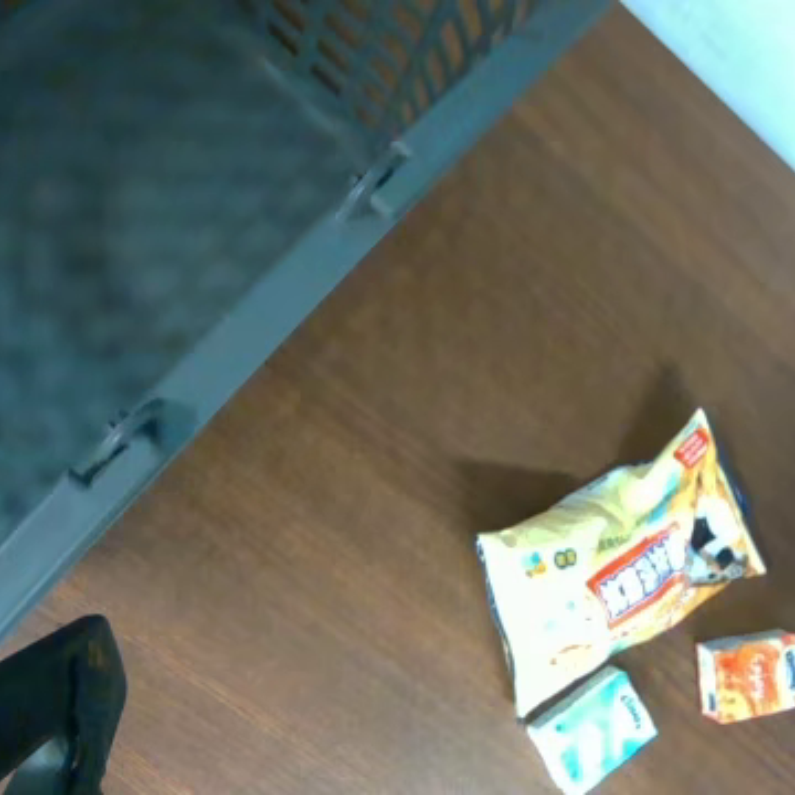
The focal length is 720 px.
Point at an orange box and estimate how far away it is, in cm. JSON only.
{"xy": [749, 663], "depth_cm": 52.6}
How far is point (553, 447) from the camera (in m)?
0.520
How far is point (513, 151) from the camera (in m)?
0.542
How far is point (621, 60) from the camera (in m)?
0.581
